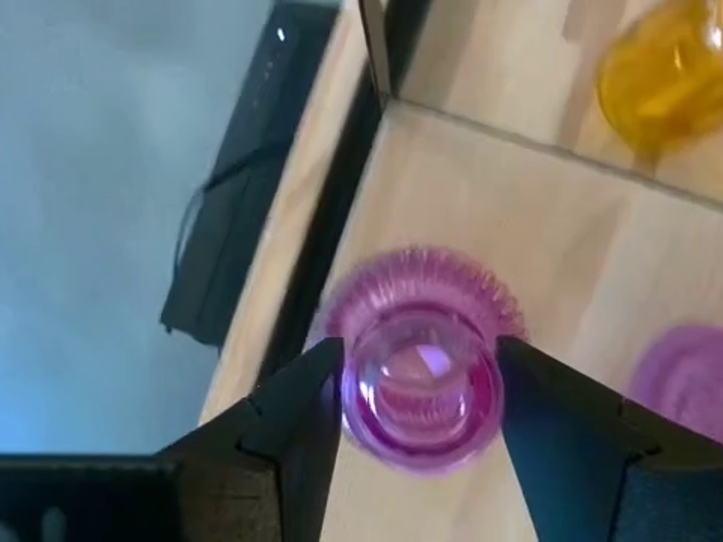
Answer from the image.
Operator: Turned upside down, would this picture show the yellow vase at 711,53 on the gripper's right?
Robot: No.
Operator: To make the yellow vase at 711,53's bounding box enclose the ribbed pink vase at 416,420 as well, do you extend it on the right or left side?
Robot: Left.
